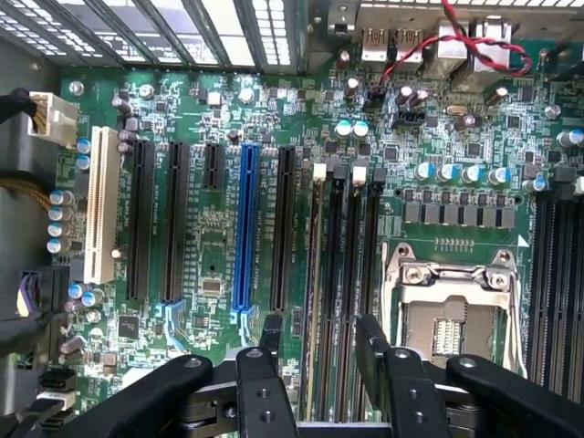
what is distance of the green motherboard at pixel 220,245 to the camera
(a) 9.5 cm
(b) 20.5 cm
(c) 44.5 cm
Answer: (b) 20.5 cm
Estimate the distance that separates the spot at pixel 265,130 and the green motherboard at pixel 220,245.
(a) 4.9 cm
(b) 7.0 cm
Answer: (b) 7.0 cm
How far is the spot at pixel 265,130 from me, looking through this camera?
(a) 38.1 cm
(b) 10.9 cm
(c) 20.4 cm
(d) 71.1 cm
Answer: (c) 20.4 cm
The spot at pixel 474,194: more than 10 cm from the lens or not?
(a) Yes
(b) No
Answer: (a) Yes
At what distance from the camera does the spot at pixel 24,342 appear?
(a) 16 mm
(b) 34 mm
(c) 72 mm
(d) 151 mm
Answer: (d) 151 mm
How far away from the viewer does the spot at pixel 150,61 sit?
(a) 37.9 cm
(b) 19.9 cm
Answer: (b) 19.9 cm
